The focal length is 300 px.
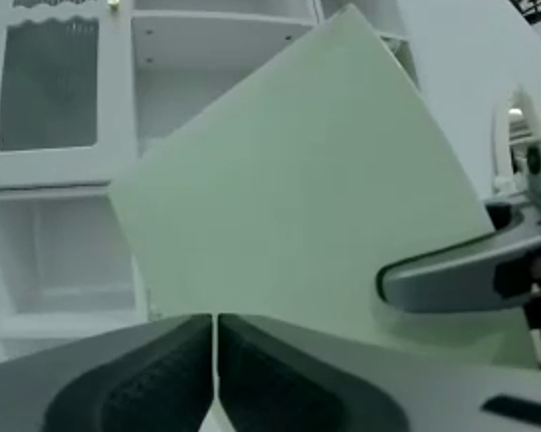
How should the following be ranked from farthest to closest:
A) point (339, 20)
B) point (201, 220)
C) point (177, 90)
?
point (177, 90) → point (201, 220) → point (339, 20)

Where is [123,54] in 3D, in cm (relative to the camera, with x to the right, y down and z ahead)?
(-24.8, -27.7, 42.3)

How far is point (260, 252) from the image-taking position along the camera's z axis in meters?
0.19

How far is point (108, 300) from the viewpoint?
0.65 meters

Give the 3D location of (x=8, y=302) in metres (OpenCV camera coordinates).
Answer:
(-0.474, 0.186, 0.430)

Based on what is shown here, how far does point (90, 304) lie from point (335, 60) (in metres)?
0.67

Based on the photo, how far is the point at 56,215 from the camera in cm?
59.7

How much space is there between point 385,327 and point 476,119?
1342mm

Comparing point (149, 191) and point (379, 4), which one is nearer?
point (149, 191)

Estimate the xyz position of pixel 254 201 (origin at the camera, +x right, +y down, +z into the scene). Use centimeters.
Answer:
(-1.0, -0.9, 18.7)

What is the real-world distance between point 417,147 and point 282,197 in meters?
0.08

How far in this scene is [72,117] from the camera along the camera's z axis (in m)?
0.40

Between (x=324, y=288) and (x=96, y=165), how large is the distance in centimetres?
40.5

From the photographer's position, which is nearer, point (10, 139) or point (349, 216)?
point (349, 216)

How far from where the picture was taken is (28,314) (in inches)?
18.35

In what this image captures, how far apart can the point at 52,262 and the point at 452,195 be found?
76.1 centimetres

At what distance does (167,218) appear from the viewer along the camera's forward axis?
0.20 metres

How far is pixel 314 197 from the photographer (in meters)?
0.18

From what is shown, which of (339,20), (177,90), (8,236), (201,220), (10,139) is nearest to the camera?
(339,20)

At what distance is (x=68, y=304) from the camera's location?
22.30 inches

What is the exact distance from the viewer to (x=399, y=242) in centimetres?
17.1

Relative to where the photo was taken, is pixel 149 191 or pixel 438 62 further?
pixel 438 62

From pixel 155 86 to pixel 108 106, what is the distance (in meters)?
0.30
